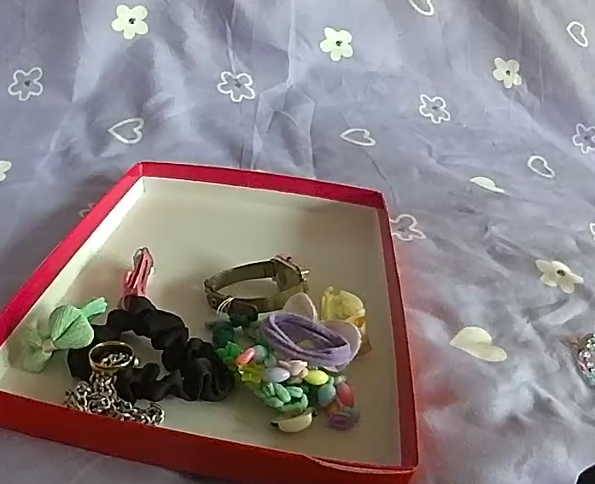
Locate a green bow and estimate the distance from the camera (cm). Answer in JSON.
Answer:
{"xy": [60, 333], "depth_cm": 23.7}

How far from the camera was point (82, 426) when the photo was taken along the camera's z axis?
19.7cm

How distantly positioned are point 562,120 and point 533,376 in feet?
1.656

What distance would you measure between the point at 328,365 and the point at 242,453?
0.225 feet

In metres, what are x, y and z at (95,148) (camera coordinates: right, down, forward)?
(-0.196, -0.099, 0.496)

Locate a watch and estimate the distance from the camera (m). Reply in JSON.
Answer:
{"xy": [252, 282], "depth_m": 0.350}

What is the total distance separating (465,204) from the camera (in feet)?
1.597

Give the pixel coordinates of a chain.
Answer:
(111, 402)

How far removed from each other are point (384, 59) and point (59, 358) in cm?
54.0

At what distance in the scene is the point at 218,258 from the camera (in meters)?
0.368

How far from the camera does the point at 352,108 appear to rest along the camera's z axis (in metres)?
0.610

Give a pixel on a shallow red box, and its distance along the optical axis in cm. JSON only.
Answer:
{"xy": [187, 448], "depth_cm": 19.7}

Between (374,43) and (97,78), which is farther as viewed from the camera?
(374,43)

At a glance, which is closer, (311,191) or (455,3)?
(311,191)

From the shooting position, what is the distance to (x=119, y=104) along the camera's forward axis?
53.4 cm

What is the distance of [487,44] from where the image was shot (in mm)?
658

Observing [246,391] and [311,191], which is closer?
[246,391]

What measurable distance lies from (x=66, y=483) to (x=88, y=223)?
0.673 ft

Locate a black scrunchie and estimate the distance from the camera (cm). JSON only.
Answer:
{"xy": [170, 350], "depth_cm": 25.7}

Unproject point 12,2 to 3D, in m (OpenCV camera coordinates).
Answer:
(-0.307, -0.304, 0.518)

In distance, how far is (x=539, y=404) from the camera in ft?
0.884

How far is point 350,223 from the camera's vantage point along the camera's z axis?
43.8 centimetres
